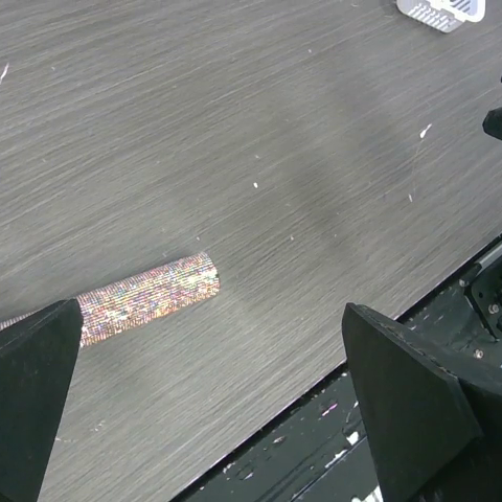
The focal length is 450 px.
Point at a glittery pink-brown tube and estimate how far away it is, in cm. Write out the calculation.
Location: (146, 293)
Endpoints: (137, 275), (152, 318)
Size in the image = √((152 - 137)² + (318 - 275)²) = 46 px
Real size ≈ 3.5 cm
Distance from the camera = focal length × real size / size in the image = 450 × 3.5 / 46 = 34.2 cm
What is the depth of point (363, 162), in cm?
48.4
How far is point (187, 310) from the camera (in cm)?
39.3
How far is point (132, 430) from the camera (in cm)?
36.1
